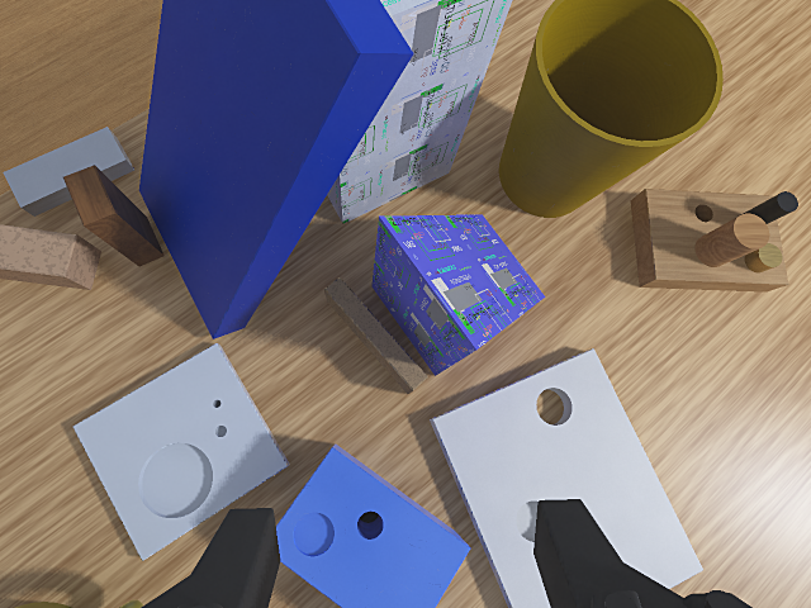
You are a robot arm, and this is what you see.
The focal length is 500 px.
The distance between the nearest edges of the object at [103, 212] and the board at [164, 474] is 66mm.
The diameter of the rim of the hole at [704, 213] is 12mm.
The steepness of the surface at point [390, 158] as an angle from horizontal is 90°.
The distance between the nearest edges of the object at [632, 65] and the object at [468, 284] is 22mm.
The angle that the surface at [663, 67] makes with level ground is 83°.
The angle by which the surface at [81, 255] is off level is 90°.
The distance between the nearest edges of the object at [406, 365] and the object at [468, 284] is 9mm.
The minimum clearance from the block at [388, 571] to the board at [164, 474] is 14mm.
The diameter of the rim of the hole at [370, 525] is 13mm.
